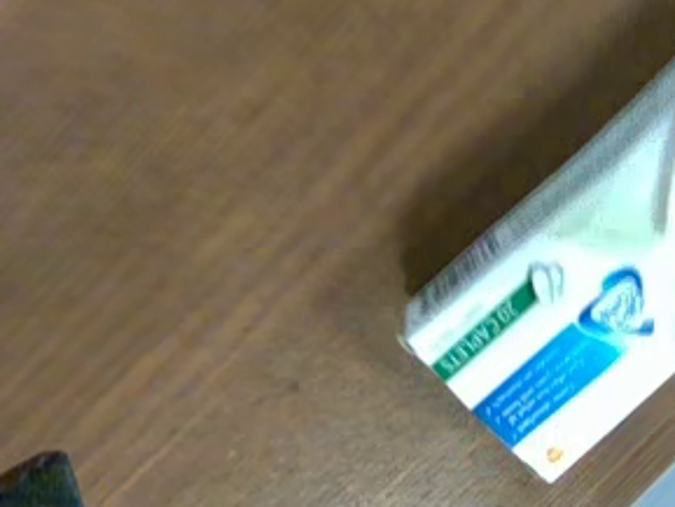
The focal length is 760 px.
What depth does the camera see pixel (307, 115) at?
19.7 centimetres

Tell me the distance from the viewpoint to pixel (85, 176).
21.0 centimetres

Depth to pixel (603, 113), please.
18.5 centimetres

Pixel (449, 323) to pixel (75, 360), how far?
10.9 centimetres

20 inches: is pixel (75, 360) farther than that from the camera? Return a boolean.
False

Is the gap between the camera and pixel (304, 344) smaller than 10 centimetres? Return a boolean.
False

